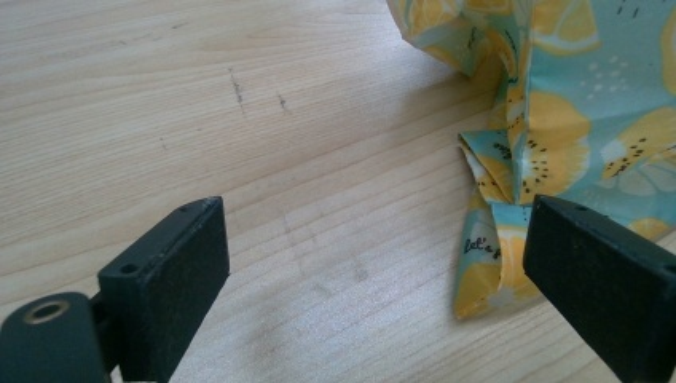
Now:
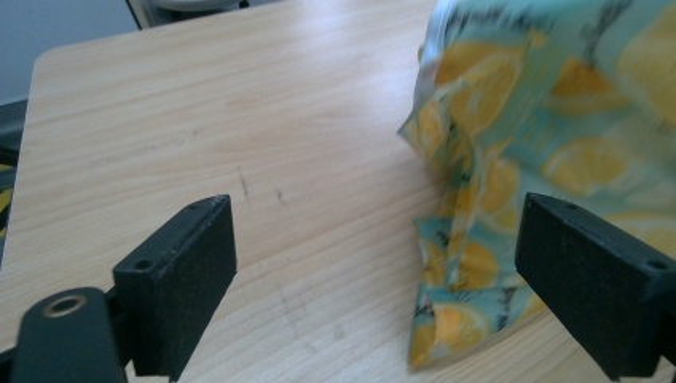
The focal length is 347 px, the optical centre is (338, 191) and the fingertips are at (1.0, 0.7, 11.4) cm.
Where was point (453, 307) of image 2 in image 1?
[522, 236]
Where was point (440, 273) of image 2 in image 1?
[505, 190]
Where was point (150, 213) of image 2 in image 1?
[117, 120]
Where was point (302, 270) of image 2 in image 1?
[311, 193]
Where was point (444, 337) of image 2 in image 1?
[510, 279]
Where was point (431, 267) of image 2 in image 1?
[492, 181]
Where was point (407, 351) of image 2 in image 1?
[451, 298]
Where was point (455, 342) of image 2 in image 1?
[523, 286]
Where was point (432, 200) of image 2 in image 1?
[479, 113]
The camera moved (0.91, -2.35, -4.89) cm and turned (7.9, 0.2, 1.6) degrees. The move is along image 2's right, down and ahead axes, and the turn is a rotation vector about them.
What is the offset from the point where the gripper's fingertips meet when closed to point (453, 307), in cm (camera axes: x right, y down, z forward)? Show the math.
Match in image 1: (522, 236)
Lens distortion: small
Without the rotation = (522, 236) rotated by (-7.9, -0.2, -1.6) degrees = (527, 280)
Shift in x = 527 - 453 = 74 px
Pixels from centre = 527 - 338 = 189 px
Depth = (focal length · move right - pixels from centre · move ahead) / shift = (347 · 0.91 - 189 · (-4.89)) / 74 = (315.77 - (-924.21)) / 74 = 1239.98 / 74 = 16.8 cm
Right of the camera = (x - centre x) · depth / focal length = (453 - 338) · 16.8 / 347 = 5.6 cm
Down from the camera = (y - centre y) · depth / focal length = (307 - 191) · 16.8 / 347 = 5.6 cm
Offset = (right, down, depth) - fingertips = (5.6, 5.6, 16.8) - (1.0, 0.7, 11.4) = (4.6, 4.9, 5.4) cm
Between the fingers? no
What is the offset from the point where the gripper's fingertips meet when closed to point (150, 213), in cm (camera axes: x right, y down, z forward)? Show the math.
Match in image 1: (117, 120)
Lens distortion: small
Without the rotation = (117, 120) rotated by (-7.9, -0.2, -1.6) degrees = (118, 175)
Shift in y = 175 - 213 = -38 px
Pixels from centre = 175 - 191 = -16 px
Depth = (focal length · move down - pixels from centre · move ahead) / shift = (347 · (-2.35) - (-16) · (-4.89)) / (-38) = (-815.45 - 78.24) / (-38) = -893.69 / (-38) = 23.5 cm
Right of the camera = (x - centre x) · depth / focal length = (150 - 338) · 23.5 / 347 = -12.7 cm
Down from the camera = (y - centre y) · depth / focal length = (213 - 191) · 23.5 / 347 = 1.5 cm
Offset = (right, down, depth) - fingertips = (-12.7, 1.5, 23.5) - (1.0, 0.7, 11.4) = (-13.7, 0.8, 12.1) cm
Between the fingers? no
